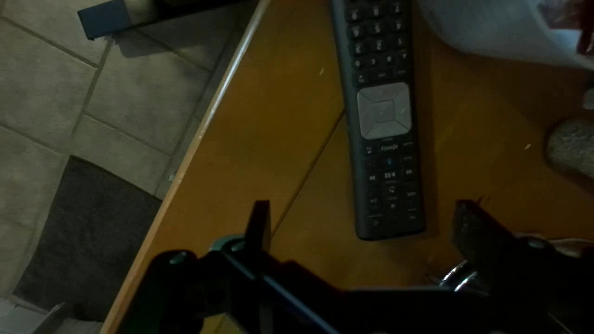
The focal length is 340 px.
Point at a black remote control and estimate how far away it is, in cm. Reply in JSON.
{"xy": [387, 176], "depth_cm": 23.3}
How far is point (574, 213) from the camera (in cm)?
28.2
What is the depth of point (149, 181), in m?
1.139
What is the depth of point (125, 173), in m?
1.130
